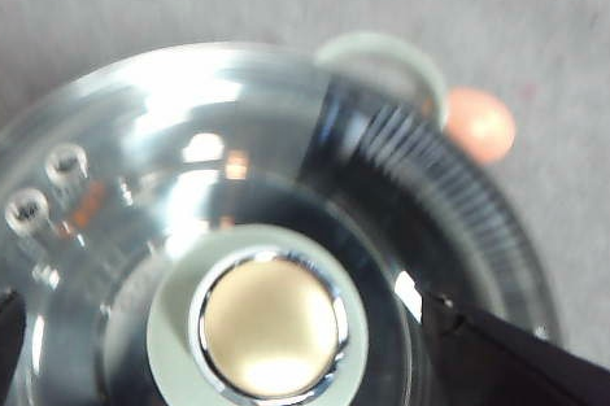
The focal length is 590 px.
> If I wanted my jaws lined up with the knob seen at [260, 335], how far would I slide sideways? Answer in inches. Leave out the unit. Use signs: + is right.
0.4
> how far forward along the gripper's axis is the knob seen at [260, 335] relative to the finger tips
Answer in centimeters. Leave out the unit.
3.0
